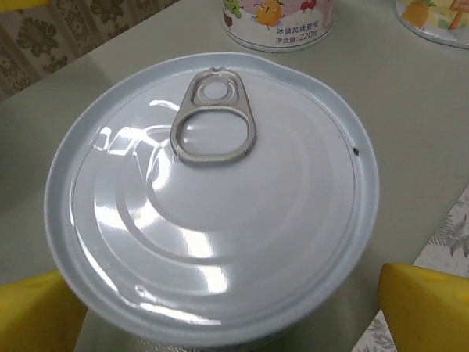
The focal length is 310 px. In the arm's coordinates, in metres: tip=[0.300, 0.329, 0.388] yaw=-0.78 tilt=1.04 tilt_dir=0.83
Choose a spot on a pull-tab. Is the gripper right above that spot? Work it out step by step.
Pull-tab: at (228, 98)
Going straight down, the gripper lands at: (233, 280)
Error right in the image ~ 0.001 m
Error up in the image ~ 0.039 m
Image right, in the arm's axes = (cos(yaw), sin(yaw)) = (cos(-0.78), sin(-0.78)) = (0.711, -0.703)
Image up, in the arm's axes = (-sin(yaw), cos(yaw)) = (0.703, 0.711)
Move = error right * image right + error up * image up = 0.001 * (0.711, -0.703) + 0.039 * (0.703, 0.711) = (0.028, 0.027) m
Target = tip + move = (0.300, 0.329) + (0.028, 0.027) = (0.328, 0.356) m
Length of the move = sqrt(0.028**2 + 0.027**2) = 0.039 m
Lined up (within 0.02 m)? 0.039 >= 0.02, so no
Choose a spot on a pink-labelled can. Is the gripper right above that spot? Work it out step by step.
Pink-labelled can: at (271, 13)
Going straight down, the gripper lands at: (233, 280)
Error right in the image ~ 0.023 m
Error up in the image ~ 0.136 m
Image right, in the arm's axes = (cos(yaw), sin(yaw)) = (cos(-0.78), sin(-0.78)) = (0.711, -0.703)
Image up, in the arm's axes = (-sin(yaw), cos(yaw)) = (0.703, 0.711)
Move = error right * image right + error up * image up = 0.023 * (0.711, -0.703) + 0.136 * (0.703, 0.711) = (0.112, 0.081) m
Target = tip + move = (0.300, 0.329) + (0.112, 0.081) = (0.412, 0.410) m
Length of the move = sqrt(0.112**2 + 0.081**2) = 0.138 m
Lined up (within 0.02 m)? 0.138 >= 0.02, so no
